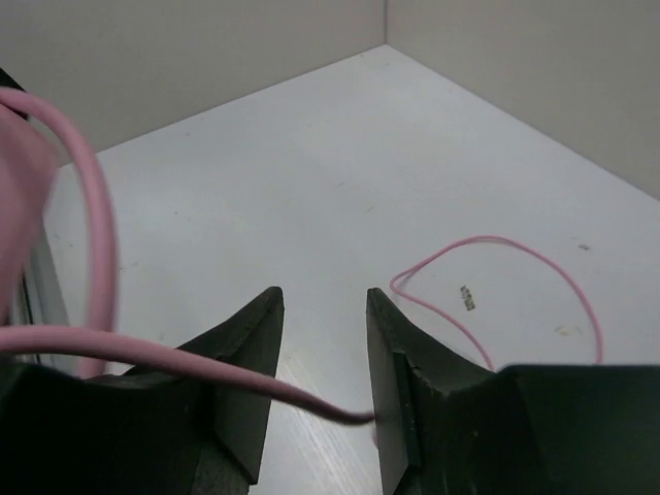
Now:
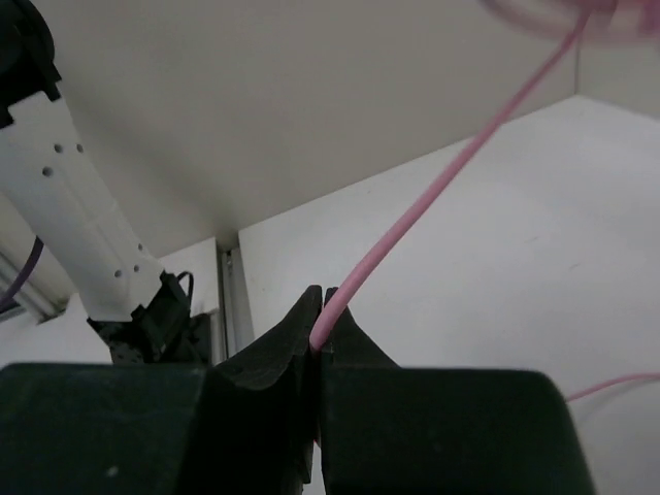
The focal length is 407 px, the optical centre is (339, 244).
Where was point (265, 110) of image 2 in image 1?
[47, 34]
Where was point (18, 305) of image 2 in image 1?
out of view
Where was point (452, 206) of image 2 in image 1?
[270, 152]
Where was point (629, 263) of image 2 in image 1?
[410, 206]
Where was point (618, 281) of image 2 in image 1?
[400, 221]
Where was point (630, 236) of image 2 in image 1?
[413, 182]
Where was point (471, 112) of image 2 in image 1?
[291, 55]
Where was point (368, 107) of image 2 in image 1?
[180, 41]
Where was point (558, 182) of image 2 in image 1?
[364, 131]
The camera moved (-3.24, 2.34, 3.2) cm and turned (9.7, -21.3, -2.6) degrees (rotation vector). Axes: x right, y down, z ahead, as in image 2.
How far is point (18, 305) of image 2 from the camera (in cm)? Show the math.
Same point in image 1: out of view, so can't triangulate
Depth ≈ 69.6 cm
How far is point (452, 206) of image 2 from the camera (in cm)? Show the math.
Same point in image 1: (270, 152)
Lens distortion: small
Corrected for the turn = (270, 152) rotated by (-9.7, 21.3, 2.6) degrees = (426, 223)
Disparity in x = 426 − 452 = -26 px
Pixels from centre = 426 − 339 = 87 px
Depth = (focal length × move right − pixels from centre × move ahead) ÷ disparity = (407 × (-3.24) − 87 × 3.2) ÷ (-26) = (-1318.68 − 278.4) ÷ (-26) = -1597.08 ÷ (-26) = 61.4 cm
